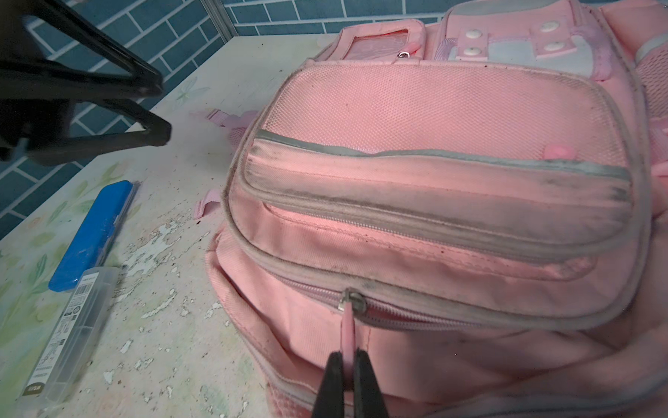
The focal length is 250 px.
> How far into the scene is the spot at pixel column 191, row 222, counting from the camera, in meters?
0.328 m or so.
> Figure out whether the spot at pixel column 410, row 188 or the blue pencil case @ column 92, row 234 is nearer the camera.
The spot at pixel column 410, row 188 is closest.
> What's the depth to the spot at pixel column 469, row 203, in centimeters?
Depth: 12.9 cm.
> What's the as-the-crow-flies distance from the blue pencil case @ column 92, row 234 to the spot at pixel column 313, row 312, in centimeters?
Close to 36.4 cm.
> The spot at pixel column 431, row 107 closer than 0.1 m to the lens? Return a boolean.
false
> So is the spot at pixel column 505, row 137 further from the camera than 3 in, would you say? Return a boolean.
true
